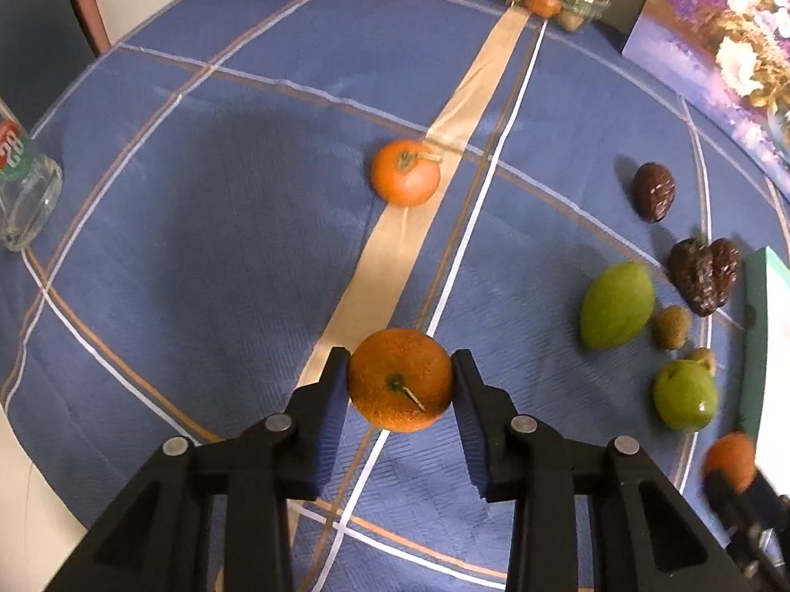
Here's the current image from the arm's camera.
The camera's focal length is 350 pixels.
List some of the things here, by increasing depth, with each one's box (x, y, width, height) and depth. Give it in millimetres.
- green fruit: [580, 262, 75, 87], 144 mm
- green fruit: [652, 306, 40, 44], 154 mm
- dried brown date: [632, 162, 44, 61], 187 mm

